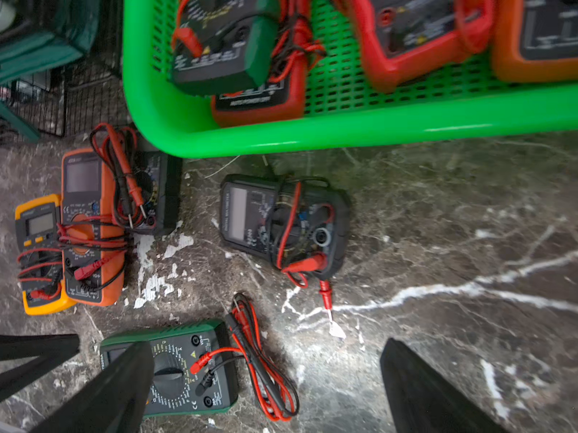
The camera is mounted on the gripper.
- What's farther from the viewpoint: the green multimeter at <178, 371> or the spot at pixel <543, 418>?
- The green multimeter at <178, 371>.
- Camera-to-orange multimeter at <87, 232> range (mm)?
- Approx. 254 mm.
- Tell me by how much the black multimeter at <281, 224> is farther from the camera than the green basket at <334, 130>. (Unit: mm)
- Approx. 68 mm.
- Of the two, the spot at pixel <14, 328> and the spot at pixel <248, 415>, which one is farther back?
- The spot at pixel <14, 328>.
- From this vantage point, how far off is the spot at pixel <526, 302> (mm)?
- Approx. 194 mm.
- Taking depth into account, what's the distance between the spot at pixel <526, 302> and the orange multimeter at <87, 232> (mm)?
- Approx. 407 mm.
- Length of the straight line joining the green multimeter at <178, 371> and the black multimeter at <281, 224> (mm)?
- Approx. 183 mm.
